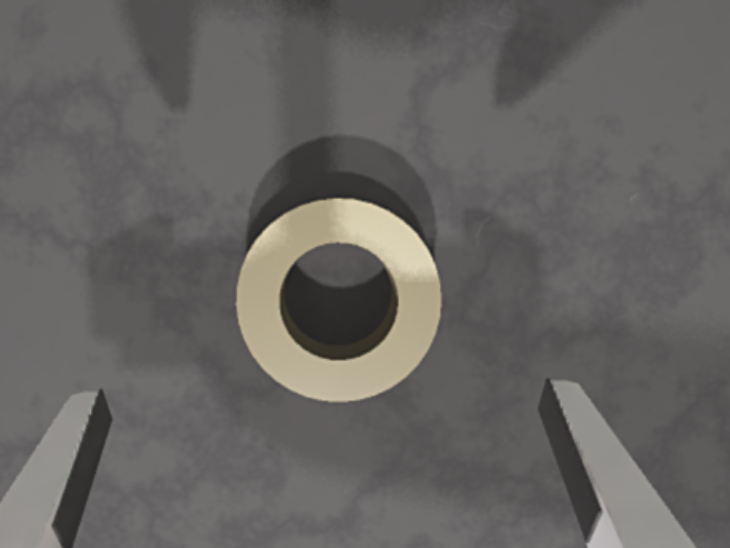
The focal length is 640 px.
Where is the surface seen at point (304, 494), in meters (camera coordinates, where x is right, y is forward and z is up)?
(-0.019, 0.195, -0.068)

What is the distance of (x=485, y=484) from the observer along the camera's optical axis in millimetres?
198

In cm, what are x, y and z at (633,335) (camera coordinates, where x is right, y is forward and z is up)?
(8.0, 19.6, -1.8)

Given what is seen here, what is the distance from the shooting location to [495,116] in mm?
187

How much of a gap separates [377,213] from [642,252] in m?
0.08

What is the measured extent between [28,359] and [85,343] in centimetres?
1.8

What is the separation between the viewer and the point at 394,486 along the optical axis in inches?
7.74

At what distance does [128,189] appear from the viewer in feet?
0.60

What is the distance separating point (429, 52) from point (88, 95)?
98 mm

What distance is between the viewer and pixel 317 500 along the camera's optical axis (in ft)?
0.64

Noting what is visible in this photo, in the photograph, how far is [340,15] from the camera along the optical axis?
0.18 metres

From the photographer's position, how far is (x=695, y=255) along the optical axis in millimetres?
194

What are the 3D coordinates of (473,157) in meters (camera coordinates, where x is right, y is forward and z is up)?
(0.031, 0.188, 0.034)

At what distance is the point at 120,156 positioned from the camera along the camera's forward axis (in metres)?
0.18

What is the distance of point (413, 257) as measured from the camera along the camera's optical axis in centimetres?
17.0
